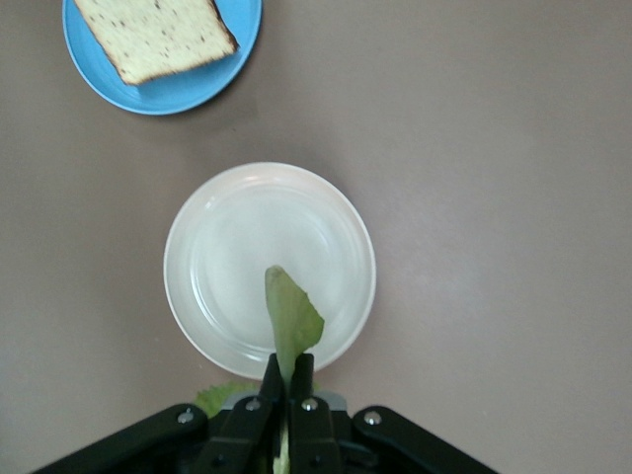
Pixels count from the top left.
the leaf at column 292, row 321 depth value: 15.8 cm
the leaf at column 292, row 321 / pixel column 476, row 56 distance: 31.3 cm
Euclidean pixel column 62, row 437–pixel column 343, row 365: 31.5 cm
distance camera to pixel column 209, row 255: 37.4 cm
pixel column 476, row 56 distance from viewpoint: 34.4 cm
